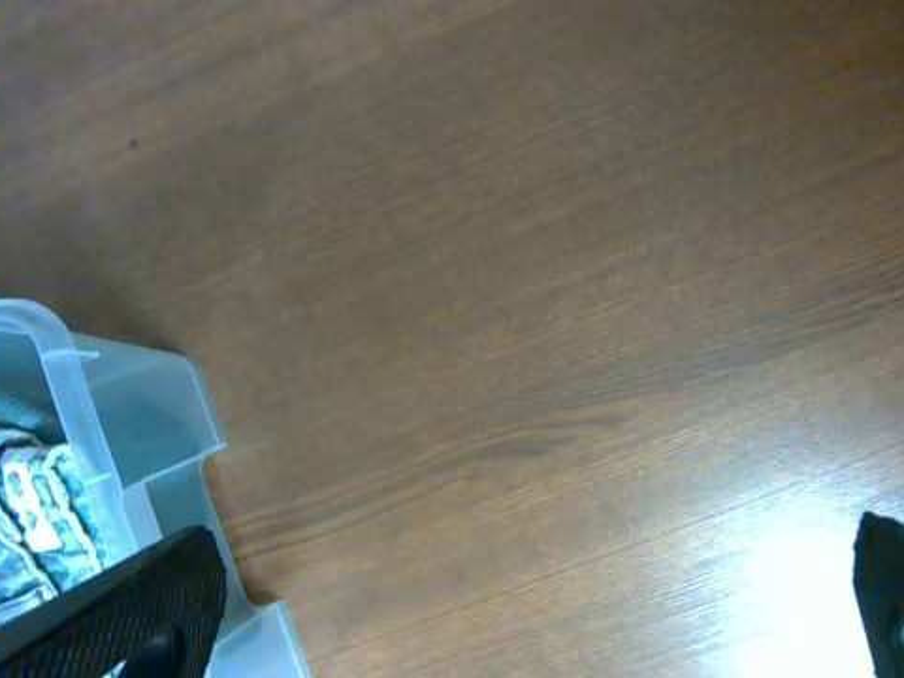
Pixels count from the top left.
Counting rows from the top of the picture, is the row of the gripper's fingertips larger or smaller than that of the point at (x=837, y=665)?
smaller
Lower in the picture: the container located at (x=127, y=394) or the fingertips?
the fingertips
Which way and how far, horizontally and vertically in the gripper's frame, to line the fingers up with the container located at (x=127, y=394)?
18.9 centimetres to the left / 7.8 centimetres down
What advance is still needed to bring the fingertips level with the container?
18.5 centimetres
